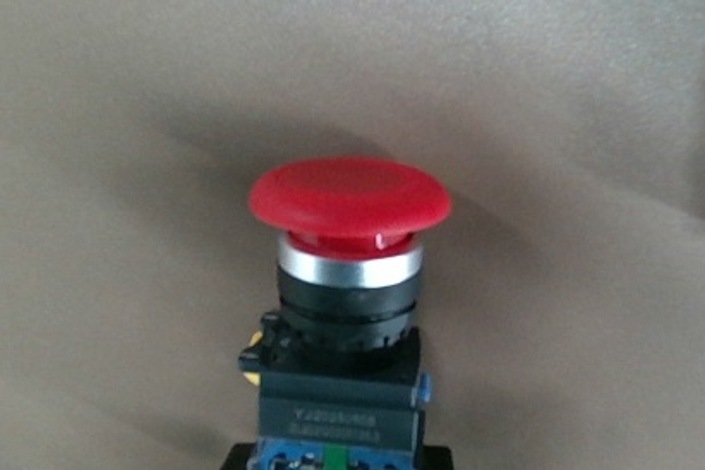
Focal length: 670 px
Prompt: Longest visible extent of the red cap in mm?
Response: 38

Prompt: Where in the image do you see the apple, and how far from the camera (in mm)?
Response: Not found.

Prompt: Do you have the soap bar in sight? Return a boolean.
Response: False

